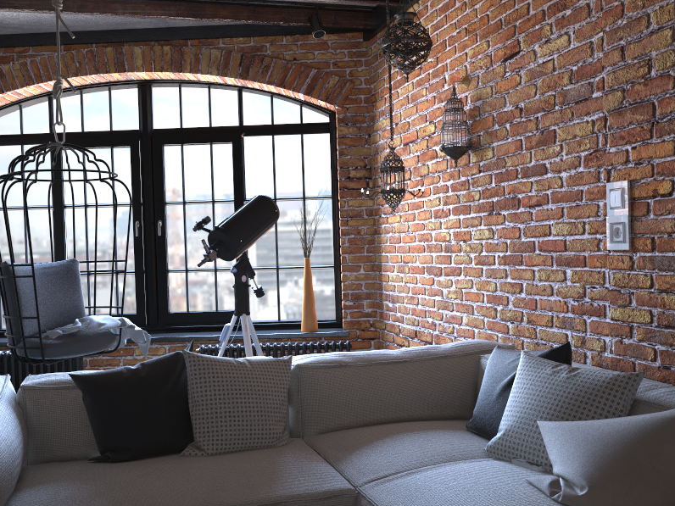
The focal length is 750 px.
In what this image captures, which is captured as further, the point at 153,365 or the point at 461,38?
the point at 461,38

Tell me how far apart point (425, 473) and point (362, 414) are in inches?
28.2

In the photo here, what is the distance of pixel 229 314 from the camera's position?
565 cm

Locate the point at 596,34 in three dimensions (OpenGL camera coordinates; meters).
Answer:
(1.01, 0.85, -2.97)

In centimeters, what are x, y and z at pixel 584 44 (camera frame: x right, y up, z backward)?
(98, 83, -304)

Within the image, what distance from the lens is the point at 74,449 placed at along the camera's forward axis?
2728 mm

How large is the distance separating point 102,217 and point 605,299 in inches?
1630

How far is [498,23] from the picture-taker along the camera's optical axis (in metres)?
3.66

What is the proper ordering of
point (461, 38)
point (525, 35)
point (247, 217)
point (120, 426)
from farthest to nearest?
point (247, 217) > point (461, 38) > point (525, 35) > point (120, 426)

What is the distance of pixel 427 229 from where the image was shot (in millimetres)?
4509

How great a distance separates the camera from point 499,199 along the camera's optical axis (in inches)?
146

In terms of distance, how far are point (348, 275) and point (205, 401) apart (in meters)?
2.80

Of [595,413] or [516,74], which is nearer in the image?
[595,413]

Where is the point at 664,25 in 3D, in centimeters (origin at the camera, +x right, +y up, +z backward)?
(112, 78, -263)

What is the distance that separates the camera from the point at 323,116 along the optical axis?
4323cm

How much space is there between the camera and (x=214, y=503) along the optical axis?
2231mm

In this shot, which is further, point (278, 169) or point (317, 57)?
point (278, 169)

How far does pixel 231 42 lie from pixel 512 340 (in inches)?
120

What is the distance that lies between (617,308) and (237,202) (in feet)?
11.0

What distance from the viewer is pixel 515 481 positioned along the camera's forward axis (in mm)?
2178

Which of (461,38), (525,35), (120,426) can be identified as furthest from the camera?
(461,38)

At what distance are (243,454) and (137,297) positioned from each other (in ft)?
10.7

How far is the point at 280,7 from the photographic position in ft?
16.3
